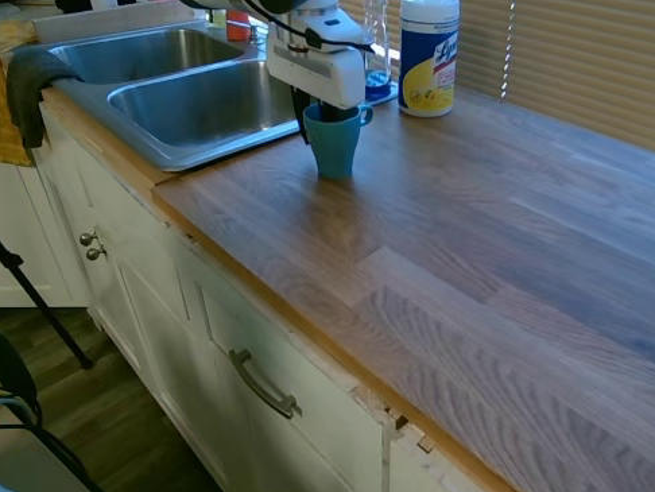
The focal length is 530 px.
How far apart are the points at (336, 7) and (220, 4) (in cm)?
15.2
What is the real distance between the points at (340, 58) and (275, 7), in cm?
10.9
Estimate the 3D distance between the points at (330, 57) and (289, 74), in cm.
13.1
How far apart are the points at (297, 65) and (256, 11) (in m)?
0.149
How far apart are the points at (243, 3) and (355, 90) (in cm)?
17.6
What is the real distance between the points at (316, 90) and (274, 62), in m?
0.108
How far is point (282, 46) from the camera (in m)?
0.773
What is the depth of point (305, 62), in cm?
74.2
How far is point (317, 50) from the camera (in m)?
0.689
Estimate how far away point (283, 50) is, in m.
0.774
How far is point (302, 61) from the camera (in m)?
0.746
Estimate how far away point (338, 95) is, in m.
0.703
